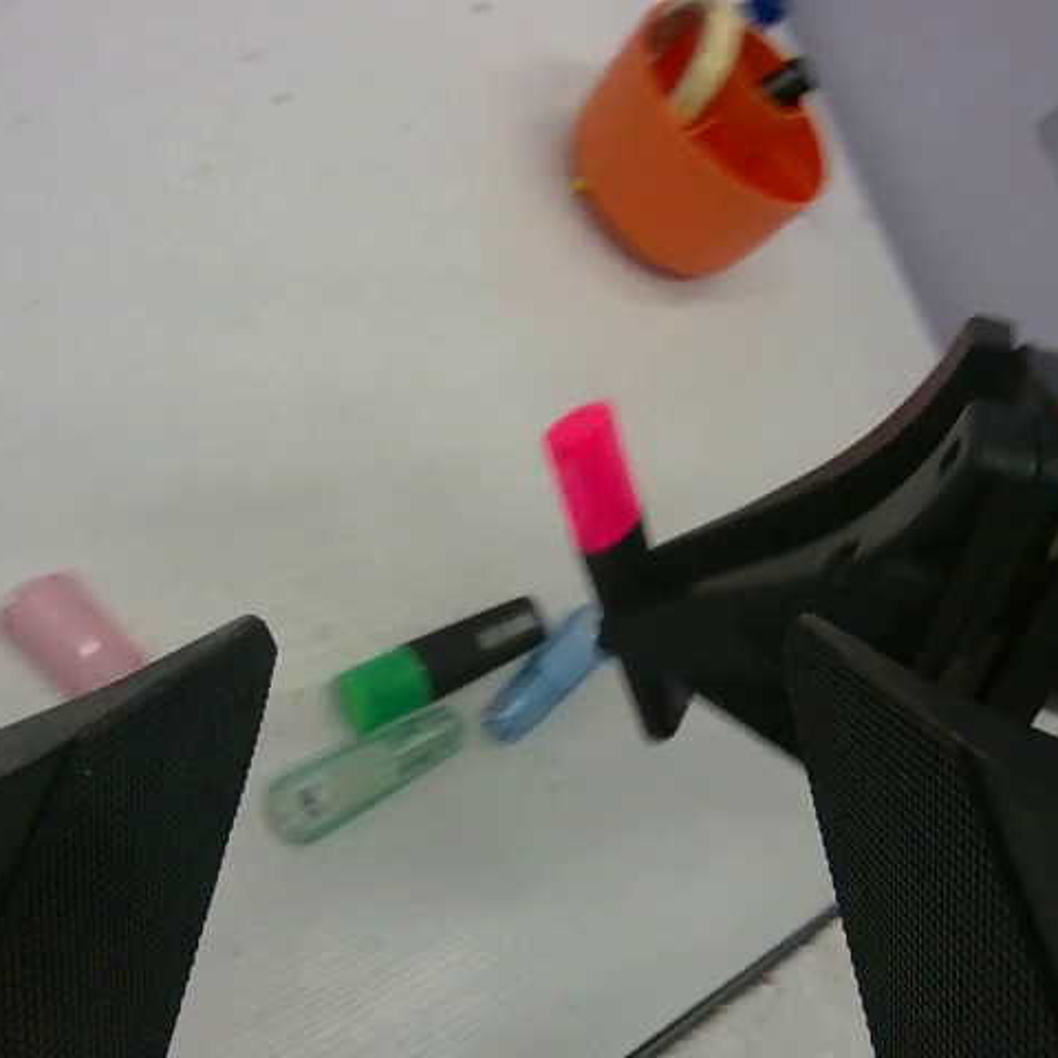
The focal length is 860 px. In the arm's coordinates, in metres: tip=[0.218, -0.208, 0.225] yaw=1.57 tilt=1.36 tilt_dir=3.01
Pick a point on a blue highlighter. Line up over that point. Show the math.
Blue highlighter: pixel (558, 666)
Going straight down, the gripper lands at: (224, 836)
Gap right in the image ≈ 0.132 m
Gap up in the image ≈ 0.084 m
Image right, in the arm's axes = (cos(yaw), sin(yaw)) = (cos(1.57), sin(1.57)) = (0.001, 1.000)
Image up, in the arm's axes = (-sin(yaw), cos(yaw)) = (-1.000, 0.001)
Move = gap right × image right + gap up × image up = 0.132 × (0.001, 1.000) + 0.084 × (-1.000, 0.001) = (-0.084, 0.132) m
New position = tip + move = (0.218, -0.208) + (-0.084, 0.132) = (0.134, -0.076) m
Length of the move = √((-0.084)² + 0.132²) = 0.156 m
Lined up to begin with (within 0.02 m)? 0.156 ≥ 0.02, so no
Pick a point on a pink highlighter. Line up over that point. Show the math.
Pink highlighter: pixel (54, 618)
Going straight down, the gripper lands at: (224, 836)
Gap right in the image ≈ -0.072 m
Gap up in the image ≈ 0.066 m
Image right, in the arm's axes = (cos(yaw), sin(yaw)) = (cos(1.57), sin(1.57)) = (0.001, 1.000)
Image up, in the arm's axes = (-sin(yaw), cos(yaw)) = (-1.000, 0.001)
Move = gap right × image right + gap up × image up = -0.072 × (0.001, 1.000) + 0.066 × (-1.000, 0.001) = (-0.066, -0.072) m
New position = tip + move = (0.218, -0.208) + (-0.066, -0.072) = (0.152, -0.280) m
Length of the move = √((-0.066)² + (-0.072)²) = 0.098 m
Lined up to begin with (within 0.02 m)? 0.098 ≥ 0.02, so no
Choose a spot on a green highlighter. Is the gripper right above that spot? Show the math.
Green highlighter: pixel (386, 688)
Going straight down, the gripper lands at: (224, 836)
Gap right in the image ≈ 0.050 m
Gap up in the image ≈ 0.059 m
Image right, in the arm's axes = (cos(yaw), sin(yaw)) = (cos(1.57), sin(1.57)) = (0.001, 1.000)
Image up, in the arm's axes = (-sin(yaw), cos(yaw)) = (-1.000, 0.001)
Move = gap right × image right + gap up × image up = 0.050 × (0.001, 1.000) + 0.059 × (-1.000, 0.001) = (-0.059, 0.050) m
New position = tip + move = (0.218, -0.208) + (-0.059, 0.050) = (0.159, -0.158) m
Length of the move = √((-0.059)² + 0.050²) = 0.077 m
Lined up (within 0.02 m)? 0.077 ≥ 0.02, so no
